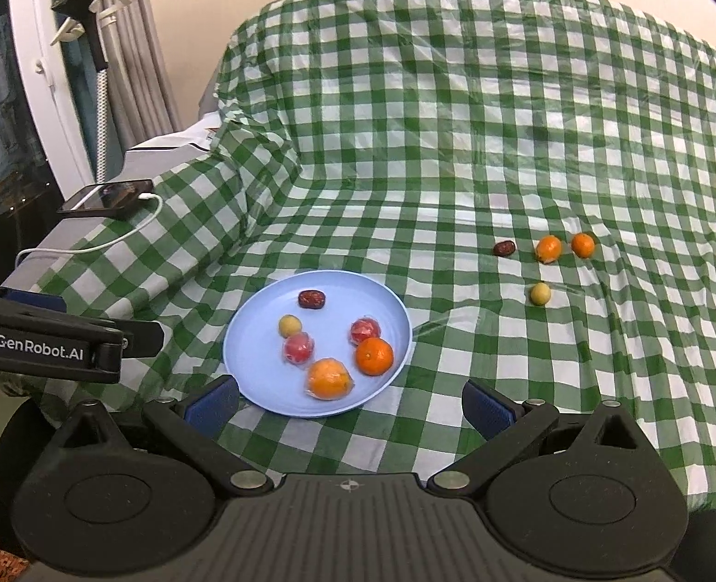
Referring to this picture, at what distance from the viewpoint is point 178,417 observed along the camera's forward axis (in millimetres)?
75

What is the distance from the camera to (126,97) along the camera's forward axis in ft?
2.12

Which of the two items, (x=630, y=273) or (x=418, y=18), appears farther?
(x=418, y=18)

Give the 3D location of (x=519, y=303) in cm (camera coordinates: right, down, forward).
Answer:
(19.3, 1.5, 38.0)

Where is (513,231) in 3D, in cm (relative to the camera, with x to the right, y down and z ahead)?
(23.7, -9.2, 48.2)

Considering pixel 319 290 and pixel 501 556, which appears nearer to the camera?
pixel 501 556

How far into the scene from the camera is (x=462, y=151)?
0.56 m

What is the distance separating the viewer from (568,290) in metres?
0.38

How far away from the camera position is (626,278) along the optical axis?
371mm

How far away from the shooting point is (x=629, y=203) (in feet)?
1.51

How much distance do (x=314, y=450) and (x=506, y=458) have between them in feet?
0.81

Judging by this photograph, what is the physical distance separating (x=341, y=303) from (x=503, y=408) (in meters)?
0.32

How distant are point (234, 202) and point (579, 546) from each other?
0.54 m

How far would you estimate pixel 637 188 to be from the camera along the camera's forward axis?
1.499ft

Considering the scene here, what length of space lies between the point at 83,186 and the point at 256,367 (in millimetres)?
1019

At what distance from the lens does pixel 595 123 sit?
0.47 metres

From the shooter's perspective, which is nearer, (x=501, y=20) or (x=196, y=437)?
(x=196, y=437)

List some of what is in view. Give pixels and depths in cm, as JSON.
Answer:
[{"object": "yellow fruit", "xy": [541, 293], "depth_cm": 36.9}, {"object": "light blue plate", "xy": [257, 313], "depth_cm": 39.0}, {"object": "date", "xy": [504, 249], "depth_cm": 43.9}]
